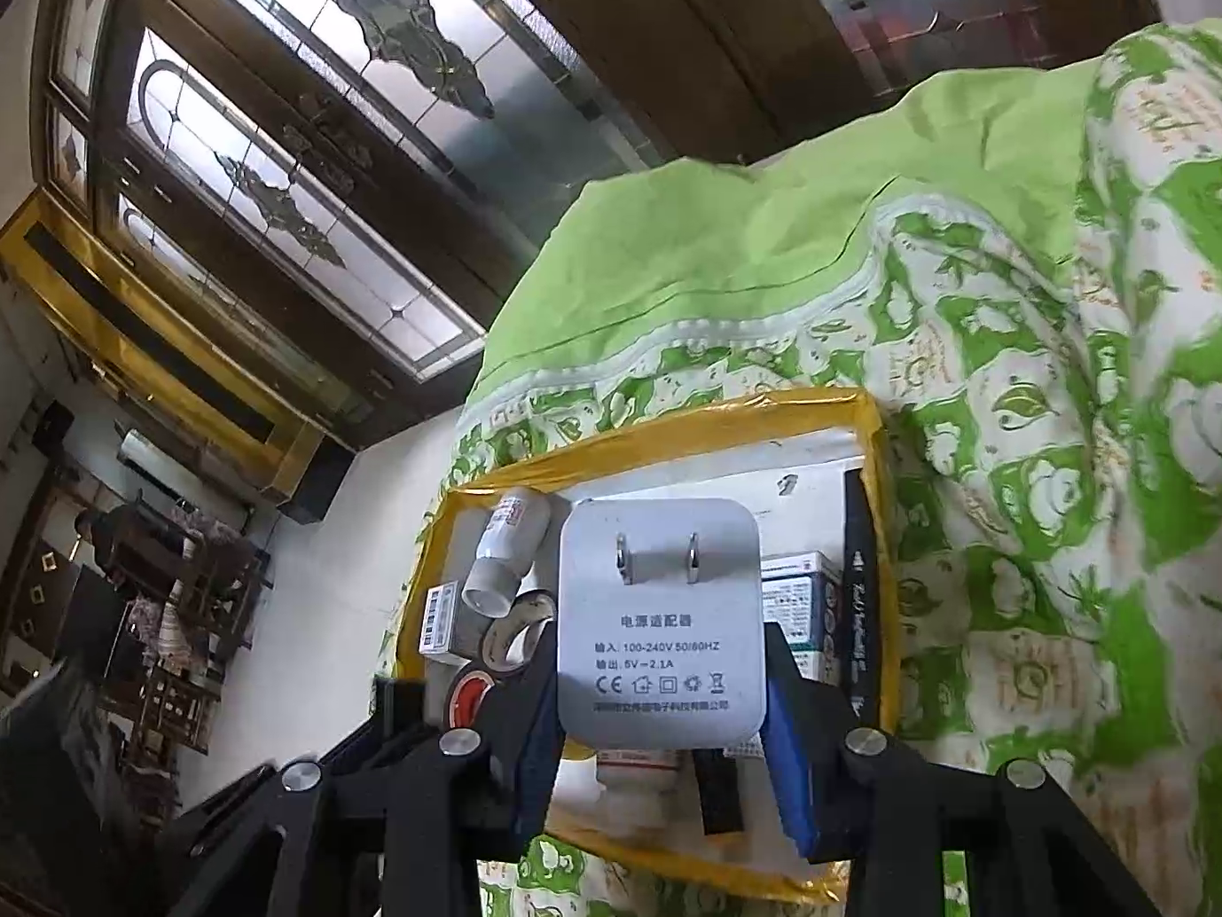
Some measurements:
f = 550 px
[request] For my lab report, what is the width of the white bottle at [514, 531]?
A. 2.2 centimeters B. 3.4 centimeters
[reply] B. 3.4 centimeters
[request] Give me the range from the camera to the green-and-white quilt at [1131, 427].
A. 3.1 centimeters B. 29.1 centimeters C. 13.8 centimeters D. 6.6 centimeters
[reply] C. 13.8 centimeters
